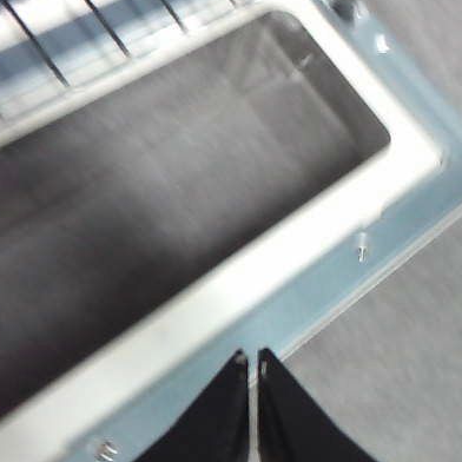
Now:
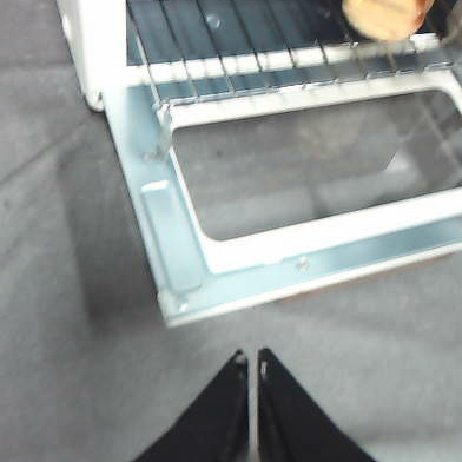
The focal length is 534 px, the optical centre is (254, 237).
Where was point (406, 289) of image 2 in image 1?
[298, 354]
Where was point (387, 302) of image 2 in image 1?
hidden
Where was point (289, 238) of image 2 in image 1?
[72, 401]
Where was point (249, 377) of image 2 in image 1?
on the gripper
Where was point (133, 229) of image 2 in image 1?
out of view
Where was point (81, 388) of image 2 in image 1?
out of view
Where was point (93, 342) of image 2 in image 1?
out of view
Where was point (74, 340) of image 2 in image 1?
out of view
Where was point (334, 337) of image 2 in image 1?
out of view
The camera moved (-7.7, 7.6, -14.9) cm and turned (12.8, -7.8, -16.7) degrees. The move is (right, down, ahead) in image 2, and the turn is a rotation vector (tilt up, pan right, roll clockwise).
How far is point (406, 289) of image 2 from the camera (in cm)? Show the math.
Same point in image 1: (298, 354)
Lens distortion: small
With the camera's turn undone = (298, 354) rotated by (-12.8, 7.8, 16.7) degrees = (320, 510)
Shift in y = 510 − 289 = 221 px
Pixels from centre = 510 − 237 = 273 px
Depth = (focal length × move down − pixels from centre × move ahead) ÷ shift = (534 × 7.6 − 273 × (-14.9)) ÷ 221 = (4058.4 − (-4067.7)) ÷ 221 = 8126.1 ÷ 221 = 36.8 cm
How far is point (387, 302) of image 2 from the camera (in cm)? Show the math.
Same point in image 1: hidden, so can't triangulate
Depth by eye ≈ 36.1 cm
